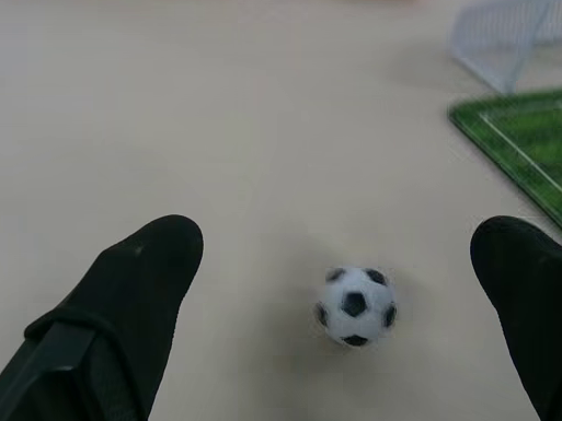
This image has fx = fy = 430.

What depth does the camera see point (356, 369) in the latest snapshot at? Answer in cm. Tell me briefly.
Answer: 11.1 cm.
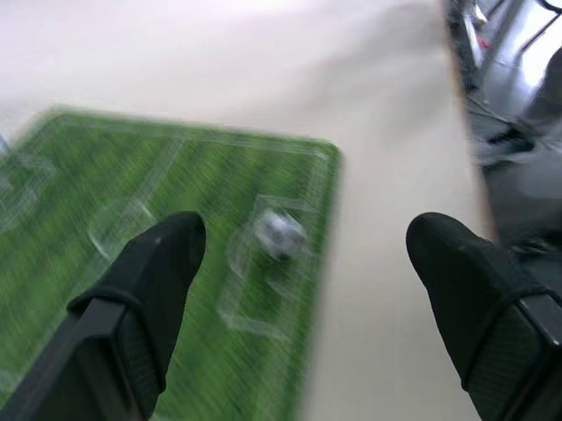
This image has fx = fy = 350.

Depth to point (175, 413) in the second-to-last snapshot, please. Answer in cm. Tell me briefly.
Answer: 10.3 cm.
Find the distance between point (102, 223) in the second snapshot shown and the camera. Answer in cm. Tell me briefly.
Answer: Roughly 21.4 cm from the viewpoint.
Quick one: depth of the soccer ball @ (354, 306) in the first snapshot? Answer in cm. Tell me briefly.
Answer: The soccer ball @ (354, 306) in the first snapshot sits about 10.5 cm away.
